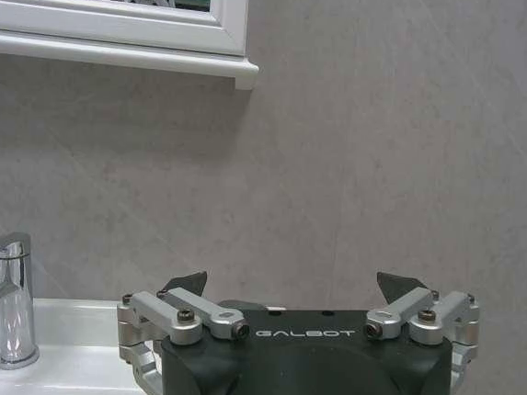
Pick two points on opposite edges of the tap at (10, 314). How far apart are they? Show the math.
True span ≈ 19.2 cm
Opposite edges: (4, 235), (15, 369)
Span in the image = √((15 − 4)² + (369 − 235)²) = 134 px
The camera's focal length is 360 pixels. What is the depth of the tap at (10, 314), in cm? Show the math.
Depth = focal length × true span / span in the image = 360 × 19.2 / 134 = 51.6 cm
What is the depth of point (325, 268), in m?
0.612
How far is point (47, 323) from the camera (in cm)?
55.0
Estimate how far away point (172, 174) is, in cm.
56.4
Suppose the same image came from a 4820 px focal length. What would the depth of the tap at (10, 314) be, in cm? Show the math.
Depth = focal length × true span / span in the image = 4820 × 19.2 / 134 = 690.6 cm
